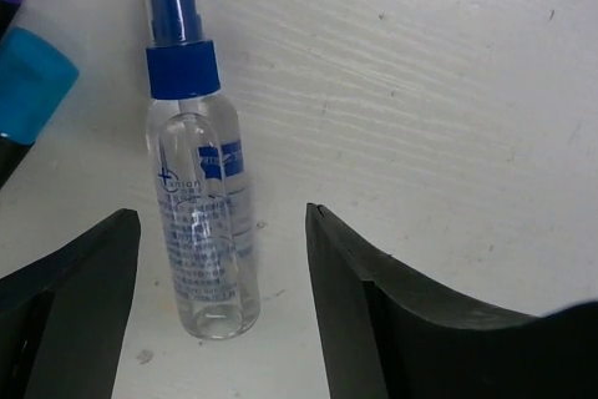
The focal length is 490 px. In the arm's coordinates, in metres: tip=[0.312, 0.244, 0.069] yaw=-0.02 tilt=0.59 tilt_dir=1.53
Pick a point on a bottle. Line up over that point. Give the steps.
Bottle: pixel (202, 180)
Spot straight below the gripper: (223, 197)
Gap right in the image ≈ -0.007 m
Gap up in the image ≈ 0.007 m
Image right, in the arm's axes = (cos(yaw), sin(yaw)) = (cos(-0.02), sin(-0.02)) = (1.000, -0.020)
Image up, in the arm's axes = (-sin(yaw), cos(yaw)) = (0.020, 1.000)
Move = gap right × image right + gap up × image up = -0.007 × (1.000, -0.020) + 0.007 × (0.020, 1.000) = (-0.007, 0.007) m
Target = tip + move = (0.312, 0.244) + (-0.007, 0.007) = (0.305, 0.251) m
Length of the move = √((-0.007)² + 0.007²) = 0.010 m
Lined up before moving (within 0.02 m)? 0.010 < 0.02, so yes
